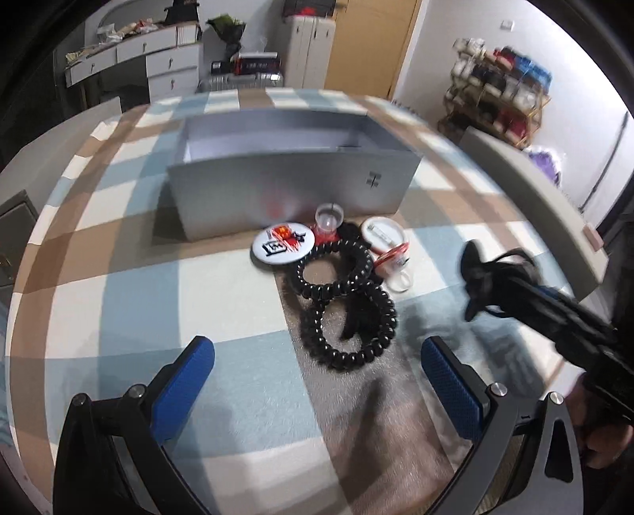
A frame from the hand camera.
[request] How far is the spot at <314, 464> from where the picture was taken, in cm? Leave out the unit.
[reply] 9.3
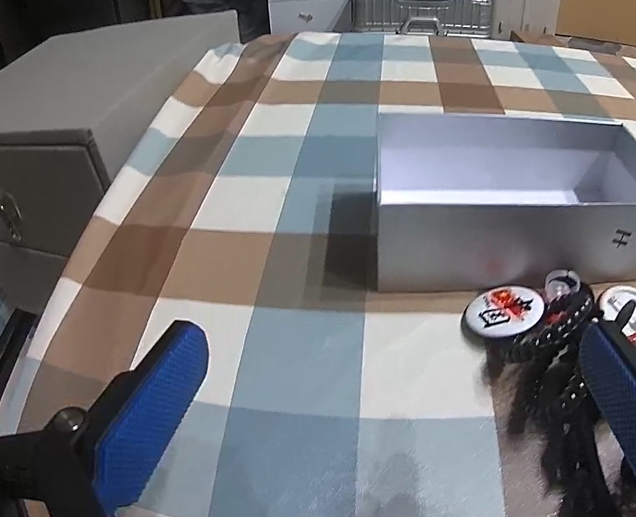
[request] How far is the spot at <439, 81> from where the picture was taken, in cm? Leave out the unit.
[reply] 44.4
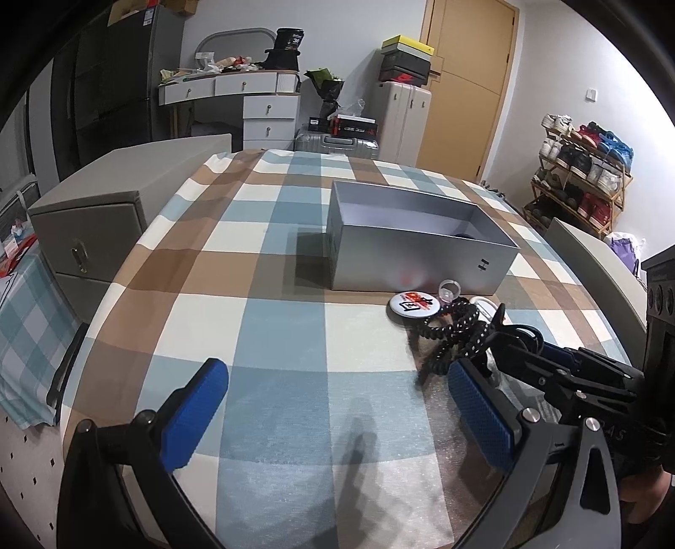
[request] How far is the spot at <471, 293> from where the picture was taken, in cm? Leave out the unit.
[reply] 24.2
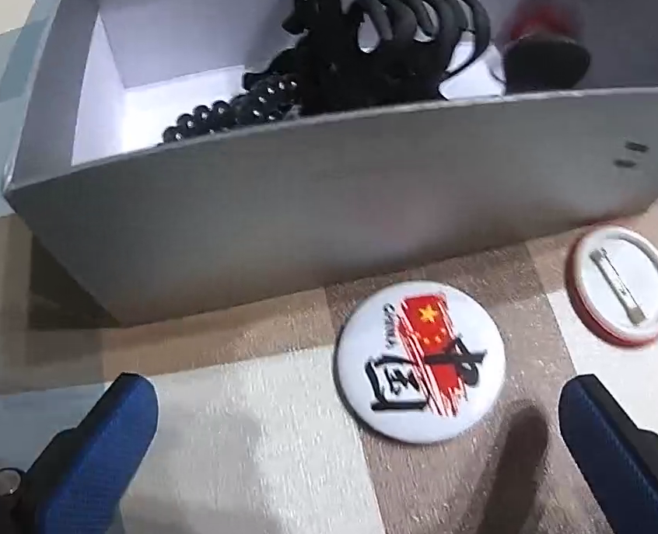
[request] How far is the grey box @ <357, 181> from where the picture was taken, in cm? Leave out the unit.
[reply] 8.9
